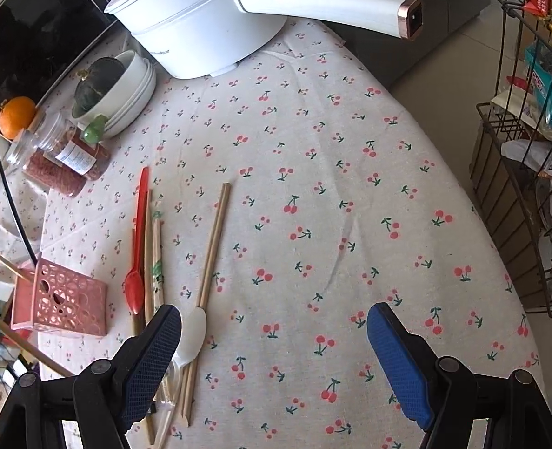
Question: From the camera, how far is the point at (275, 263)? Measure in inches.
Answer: 9.1

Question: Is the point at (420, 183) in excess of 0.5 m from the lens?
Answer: Nope.

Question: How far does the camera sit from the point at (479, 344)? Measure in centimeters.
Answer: 14.6

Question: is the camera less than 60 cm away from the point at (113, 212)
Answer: Yep.

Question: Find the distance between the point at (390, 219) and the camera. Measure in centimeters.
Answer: 20.9

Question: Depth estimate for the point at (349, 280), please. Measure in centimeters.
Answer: 20.4

